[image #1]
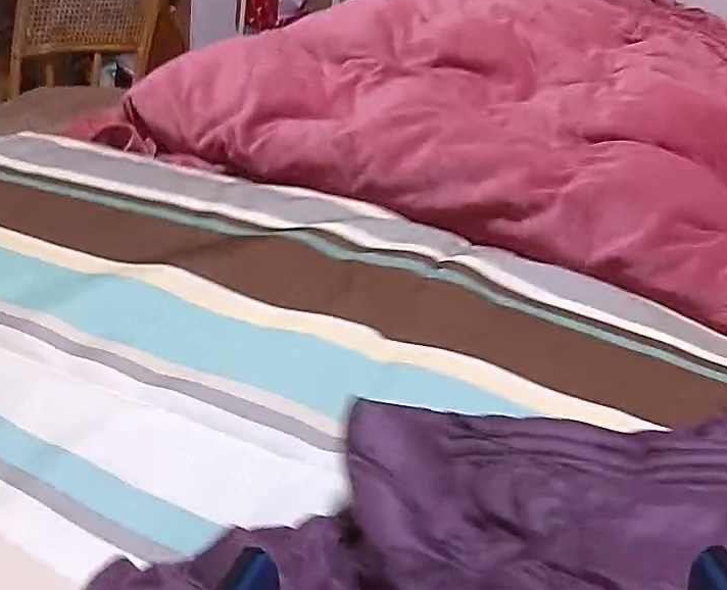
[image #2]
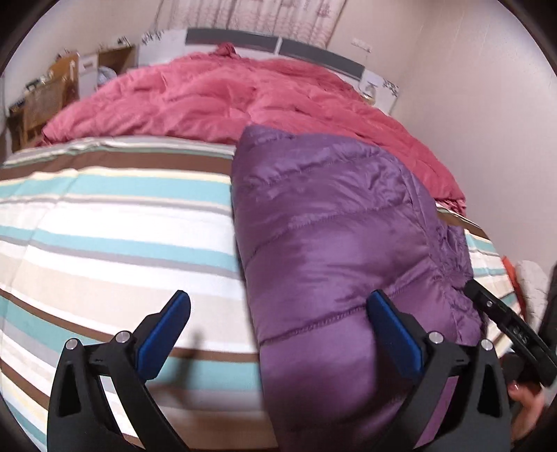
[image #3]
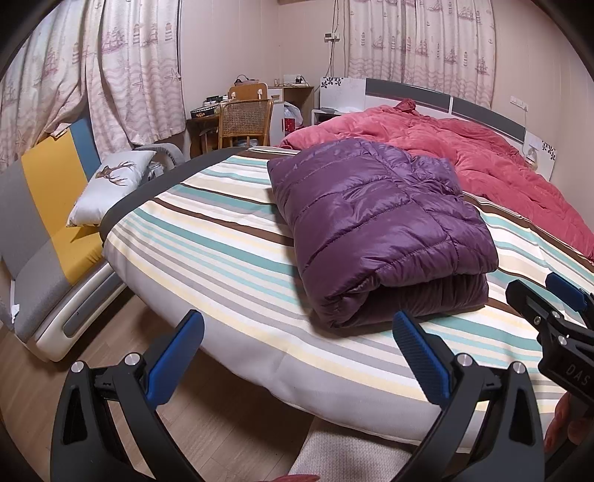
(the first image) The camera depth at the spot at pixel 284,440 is 243 mm.
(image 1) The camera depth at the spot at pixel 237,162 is 534 mm.
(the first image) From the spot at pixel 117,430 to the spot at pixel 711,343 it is 322 mm.
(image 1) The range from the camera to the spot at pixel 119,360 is 274 mm.
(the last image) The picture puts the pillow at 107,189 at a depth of 677 mm.
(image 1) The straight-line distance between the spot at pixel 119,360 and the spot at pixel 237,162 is 297 mm.
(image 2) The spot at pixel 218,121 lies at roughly 502 mm from the camera.
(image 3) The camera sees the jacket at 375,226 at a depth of 188 mm.
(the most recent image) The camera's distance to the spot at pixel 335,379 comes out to 177 mm.
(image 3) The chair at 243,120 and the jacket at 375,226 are 1426 mm apart.
